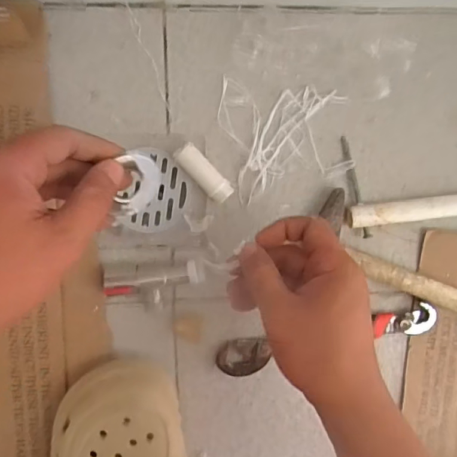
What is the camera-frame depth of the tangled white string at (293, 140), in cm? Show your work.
Opposite edges: (220, 100), (345, 100)
Physical size across the line of sight ≈ 11.3 cm
Apparent size = 345 - 220 = 125 px
Focal length ≈ 470 px
Distance = focal length · physical size / apparent size = 470 · 11.3 / 125 = 42.5 cm
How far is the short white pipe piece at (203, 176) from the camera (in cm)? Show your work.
Opposite edges: (179, 148), (227, 198)
Physical size across the line of sight ≈ 6.2 cm
Apparent size = √((227 - 179)² + (198 - 148)²) = 69 px
Distance = focal length · physical size / apparent size = 470 · 6.2 / 69 = 42.2 cm
